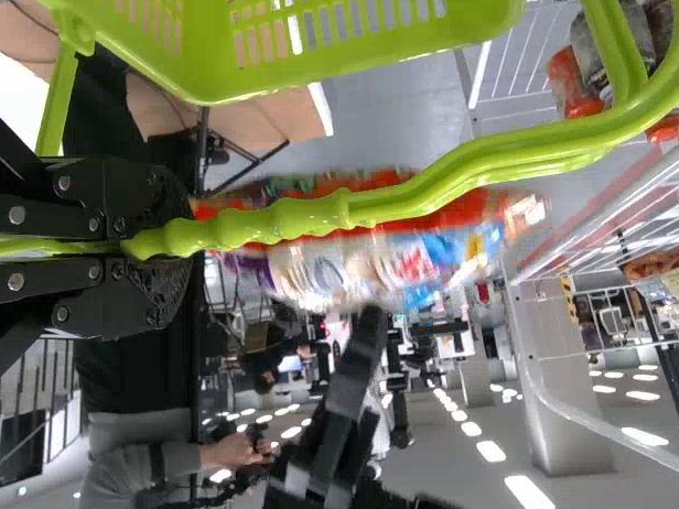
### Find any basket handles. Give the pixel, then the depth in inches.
308,216, 6 inches

